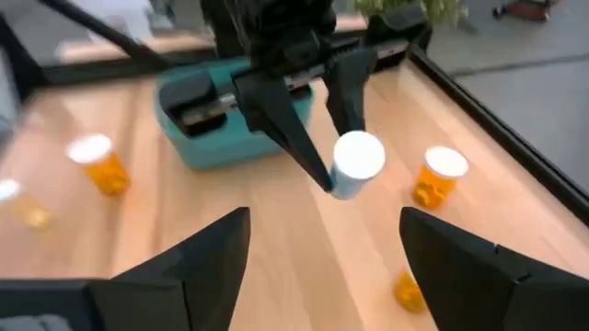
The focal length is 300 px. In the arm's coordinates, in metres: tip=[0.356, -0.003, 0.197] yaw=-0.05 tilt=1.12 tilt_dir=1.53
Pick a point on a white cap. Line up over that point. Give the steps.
White cap: pixel (357, 157)
Where the gripper would land: below the picture
Error right in the picture ≈ 0.022 m
Error up in the picture ≈ 0.048 m
Picture right, in the arm's axes = (cos(yaw), sin(yaw)) = (cos(-0.05), sin(-0.05)) = (0.999, -0.050)
Picture up, in the arm's axes = (-sin(yaw), cos(yaw)) = (0.050, 0.999)
Move = error right · picture right + error up · picture up = 0.022 · (0.999, -0.050) + 0.048 · (0.050, 0.999) = (0.024, 0.047) m
Target = tip + move = (0.356, -0.003) + (0.024, 0.047) = (0.380, 0.044) m
Distance to move = √(0.024² + 0.047²) = 0.053 m
Lined up already (within 0.02 m)? 0.053 ≥ 0.02, so no
